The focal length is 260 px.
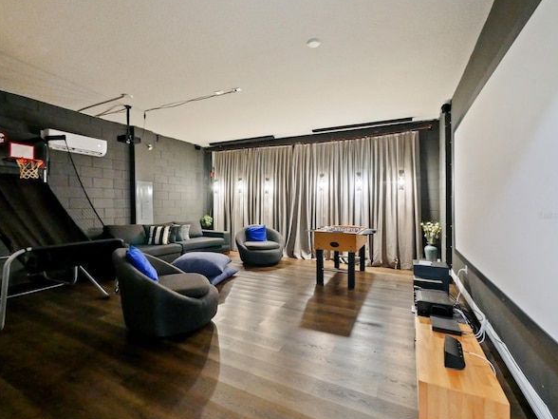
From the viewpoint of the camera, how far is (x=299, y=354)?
2093mm

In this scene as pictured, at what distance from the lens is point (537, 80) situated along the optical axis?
1.35 m

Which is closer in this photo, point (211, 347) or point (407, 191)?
point (211, 347)

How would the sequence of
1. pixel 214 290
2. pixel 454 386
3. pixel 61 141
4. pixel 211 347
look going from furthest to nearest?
pixel 61 141
pixel 214 290
pixel 211 347
pixel 454 386

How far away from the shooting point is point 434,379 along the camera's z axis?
1389 millimetres

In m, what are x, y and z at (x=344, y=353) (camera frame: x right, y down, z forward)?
(0.53, 1.18, 2.11)

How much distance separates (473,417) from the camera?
131 centimetres

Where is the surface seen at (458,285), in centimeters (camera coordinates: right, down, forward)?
(233, 99, 345)

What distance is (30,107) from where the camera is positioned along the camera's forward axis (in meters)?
3.79

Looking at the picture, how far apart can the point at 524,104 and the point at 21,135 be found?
5.48 metres

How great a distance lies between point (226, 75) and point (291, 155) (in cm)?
313

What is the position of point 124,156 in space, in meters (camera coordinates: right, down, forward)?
(-3.07, -1.05, 5.11)

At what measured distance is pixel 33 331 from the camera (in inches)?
94.4

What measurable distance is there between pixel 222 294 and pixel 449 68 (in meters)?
3.92

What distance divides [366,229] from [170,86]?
3630mm

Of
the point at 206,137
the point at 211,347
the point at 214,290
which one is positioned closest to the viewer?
the point at 211,347

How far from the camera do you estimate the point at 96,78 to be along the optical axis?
316cm

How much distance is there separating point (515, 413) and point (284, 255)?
15.8 ft

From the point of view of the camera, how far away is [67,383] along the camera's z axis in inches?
67.0

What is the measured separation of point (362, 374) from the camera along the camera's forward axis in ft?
6.09

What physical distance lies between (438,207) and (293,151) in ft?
10.3

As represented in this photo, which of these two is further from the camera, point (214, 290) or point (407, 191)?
point (407, 191)

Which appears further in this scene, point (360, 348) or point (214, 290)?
point (214, 290)
